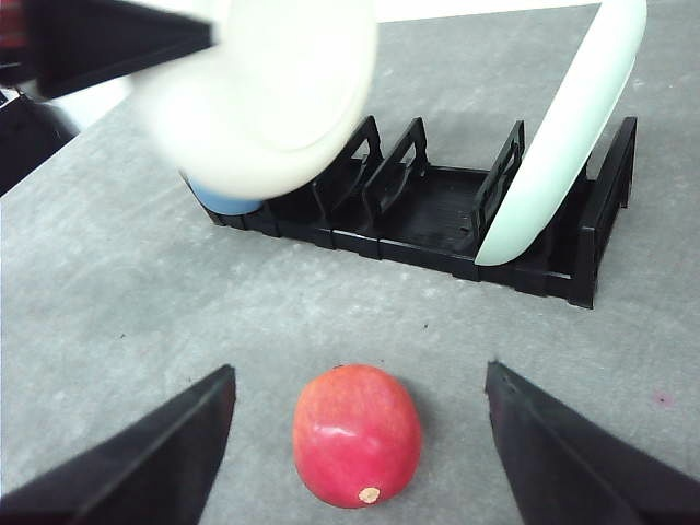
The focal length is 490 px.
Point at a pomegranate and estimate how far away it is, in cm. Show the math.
Location: (356, 434)
Endpoints: (293, 435), (420, 435)
Apparent size = 420 - 293 = 127 px
True size ≈ 7.3 cm
Depth = focal length * true size / apparent size = 490 * 7.3 / 127 = 28.2 cm
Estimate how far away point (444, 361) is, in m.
0.353
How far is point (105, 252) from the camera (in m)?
0.583
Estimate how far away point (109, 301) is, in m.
0.517
